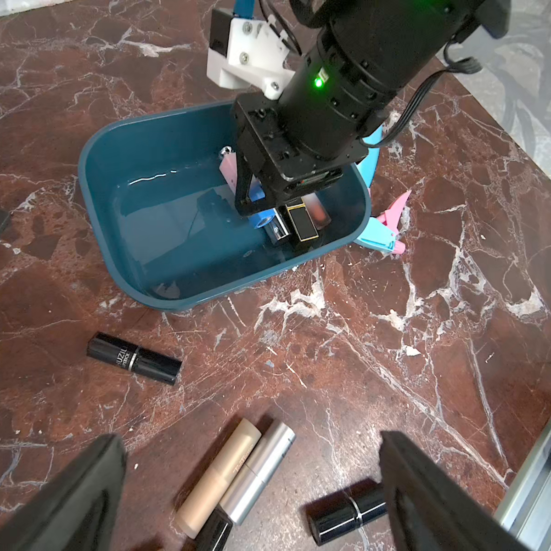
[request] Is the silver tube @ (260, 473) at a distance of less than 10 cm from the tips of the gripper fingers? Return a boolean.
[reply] false
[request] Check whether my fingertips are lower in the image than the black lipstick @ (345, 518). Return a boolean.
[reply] false
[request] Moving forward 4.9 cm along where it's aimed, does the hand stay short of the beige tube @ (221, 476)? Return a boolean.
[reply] true
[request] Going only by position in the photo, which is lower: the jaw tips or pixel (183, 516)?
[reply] pixel (183, 516)
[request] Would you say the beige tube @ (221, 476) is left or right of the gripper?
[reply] left
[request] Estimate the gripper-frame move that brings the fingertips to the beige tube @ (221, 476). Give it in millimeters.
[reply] left by 22 mm, down by 151 mm, forward by 85 mm
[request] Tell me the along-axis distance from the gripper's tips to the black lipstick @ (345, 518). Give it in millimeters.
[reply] 76 mm
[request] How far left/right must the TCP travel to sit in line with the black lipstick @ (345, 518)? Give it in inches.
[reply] right by 3.0 in
